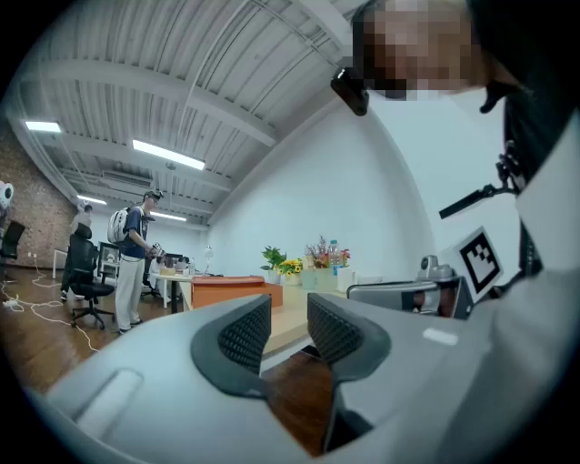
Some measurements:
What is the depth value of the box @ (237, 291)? About 1.1 feet.
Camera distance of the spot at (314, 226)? About 4.7 feet.
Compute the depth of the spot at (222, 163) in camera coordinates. About 9.0 feet.
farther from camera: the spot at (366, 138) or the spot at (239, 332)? The spot at (366, 138).
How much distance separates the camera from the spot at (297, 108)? About 5.6 feet.
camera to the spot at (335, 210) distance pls About 4.1 feet.
